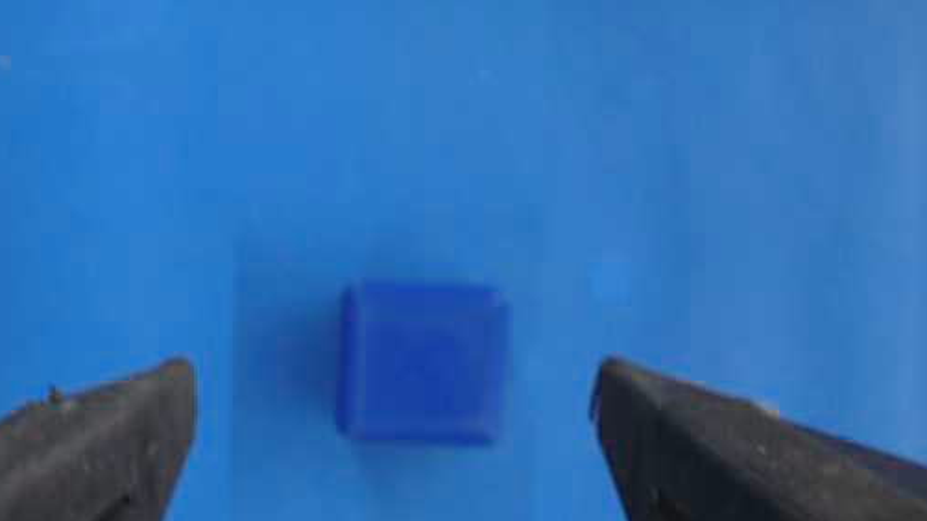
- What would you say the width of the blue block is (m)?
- I'd estimate 0.039 m.
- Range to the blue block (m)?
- The camera is 0.268 m from the blue block.
